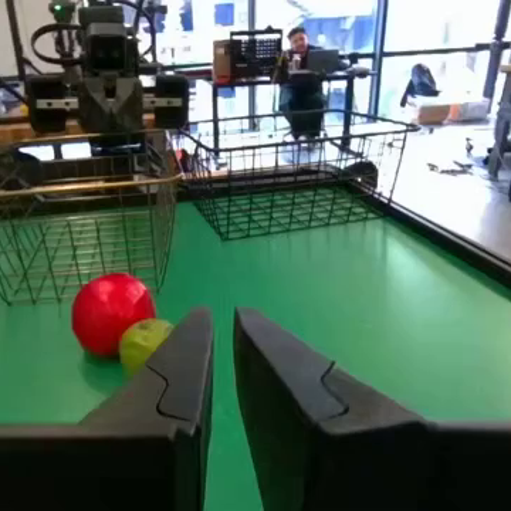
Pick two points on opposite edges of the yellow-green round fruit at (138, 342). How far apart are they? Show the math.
Real size: about 4.2 cm
Opposite edges: (122, 362), (157, 320)
Size in the image = sqrt((157 - 122)^2 + (362 - 320)^2) = 55 px
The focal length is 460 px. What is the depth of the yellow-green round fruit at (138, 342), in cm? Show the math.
Distance from the camera = focal length * real size / size in the image = 460 * 4.2 / 55 = 35.1 cm
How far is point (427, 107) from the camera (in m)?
3.949
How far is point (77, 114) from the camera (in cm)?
55.5
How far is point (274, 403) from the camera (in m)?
0.074
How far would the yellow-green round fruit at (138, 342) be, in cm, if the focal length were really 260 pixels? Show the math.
Distance from the camera = focal length * real size / size in the image = 260 * 4.2 / 55 = 19.9 cm
